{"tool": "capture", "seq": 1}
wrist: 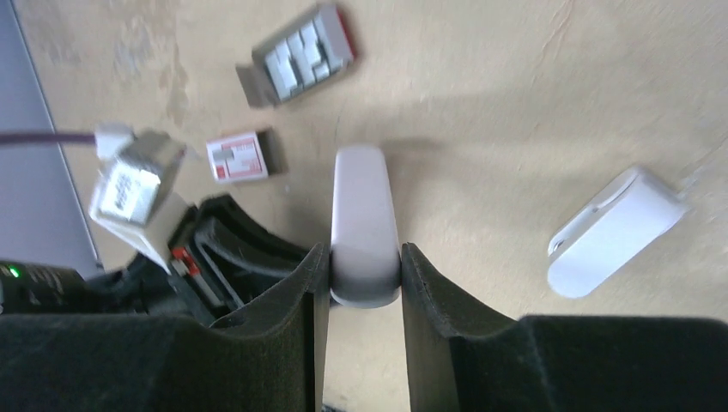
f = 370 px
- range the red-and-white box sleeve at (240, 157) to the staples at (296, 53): 98 mm
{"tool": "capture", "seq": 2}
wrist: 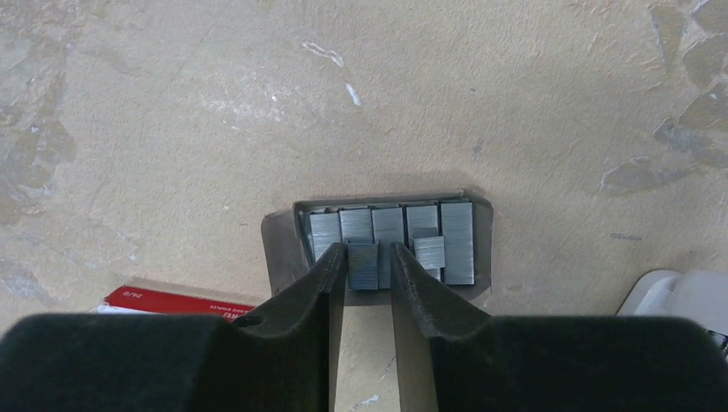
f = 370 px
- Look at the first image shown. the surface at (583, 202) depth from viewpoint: 201 mm
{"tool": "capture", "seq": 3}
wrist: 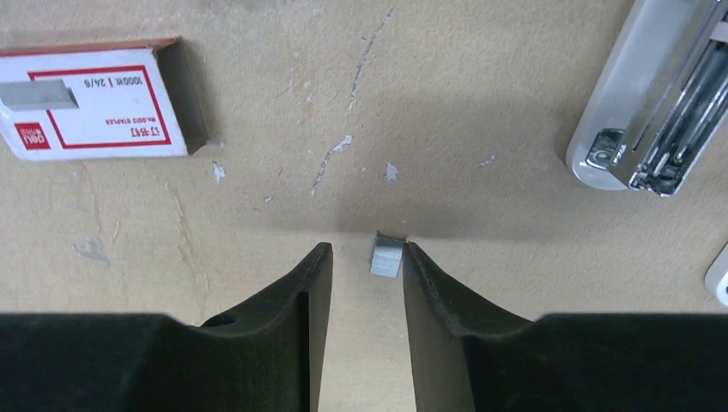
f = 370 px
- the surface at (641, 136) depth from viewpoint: 107 mm
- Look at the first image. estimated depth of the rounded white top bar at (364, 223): 148 mm
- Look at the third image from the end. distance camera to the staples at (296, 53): 257 mm
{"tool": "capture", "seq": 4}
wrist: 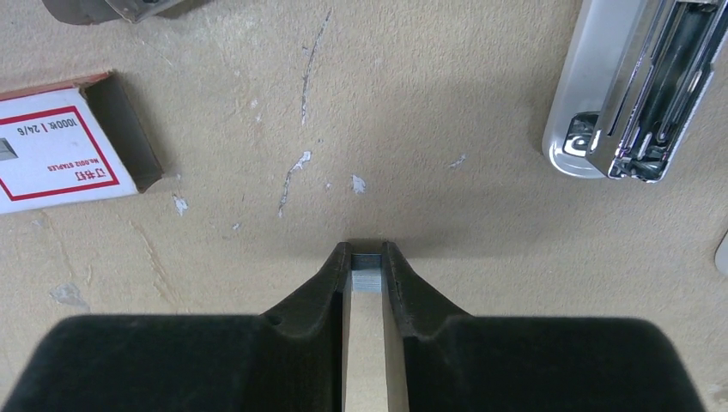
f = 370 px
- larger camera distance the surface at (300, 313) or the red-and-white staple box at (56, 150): The red-and-white staple box at (56, 150)
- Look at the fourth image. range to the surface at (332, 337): 76 mm
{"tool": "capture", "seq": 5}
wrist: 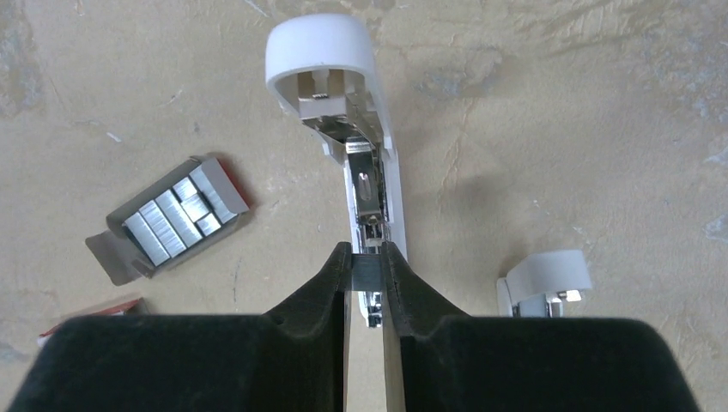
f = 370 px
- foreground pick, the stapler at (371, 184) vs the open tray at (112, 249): The stapler
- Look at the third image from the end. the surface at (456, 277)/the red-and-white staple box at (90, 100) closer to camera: The red-and-white staple box at (90, 100)
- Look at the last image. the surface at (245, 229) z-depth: 222 mm
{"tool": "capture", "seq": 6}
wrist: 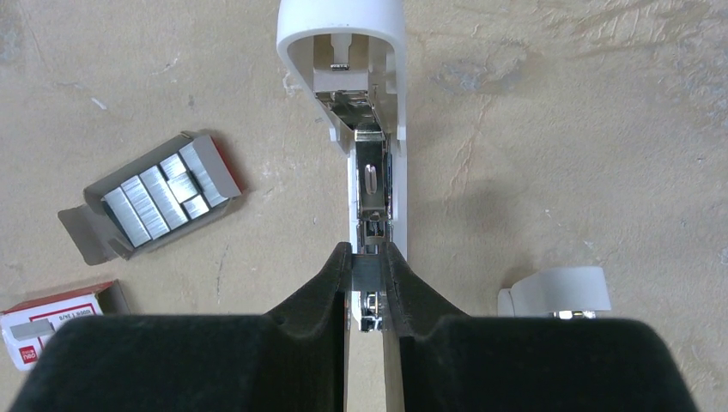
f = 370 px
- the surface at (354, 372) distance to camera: 217 mm
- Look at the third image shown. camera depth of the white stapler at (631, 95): 116 mm
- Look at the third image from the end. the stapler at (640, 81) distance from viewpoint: 88 mm
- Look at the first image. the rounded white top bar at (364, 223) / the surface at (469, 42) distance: 128 mm
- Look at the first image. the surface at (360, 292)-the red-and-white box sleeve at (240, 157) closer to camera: The surface at (360, 292)
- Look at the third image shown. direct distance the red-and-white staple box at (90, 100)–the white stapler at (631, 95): 178 mm
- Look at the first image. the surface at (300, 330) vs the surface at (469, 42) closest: The surface at (300, 330)
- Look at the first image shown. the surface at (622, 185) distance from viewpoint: 172 mm
